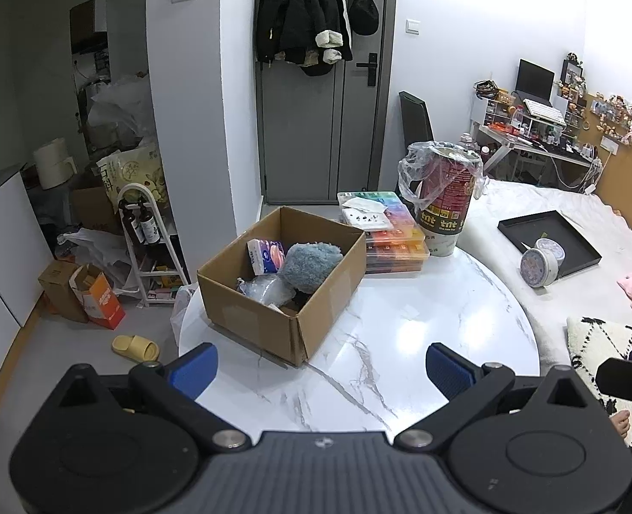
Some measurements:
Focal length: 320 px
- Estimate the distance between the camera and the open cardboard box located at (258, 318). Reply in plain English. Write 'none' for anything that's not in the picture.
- The distance from the camera to the open cardboard box located at (258, 318) is 35.9 cm.
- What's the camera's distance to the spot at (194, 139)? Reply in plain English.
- The distance between the lens and the spot at (194, 139) is 96.7 cm.
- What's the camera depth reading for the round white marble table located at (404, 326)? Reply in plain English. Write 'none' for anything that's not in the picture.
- Seen from the camera, the round white marble table located at (404, 326) lies at a depth of 45.2 cm.
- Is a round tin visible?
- yep
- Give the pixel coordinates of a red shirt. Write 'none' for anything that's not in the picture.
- none
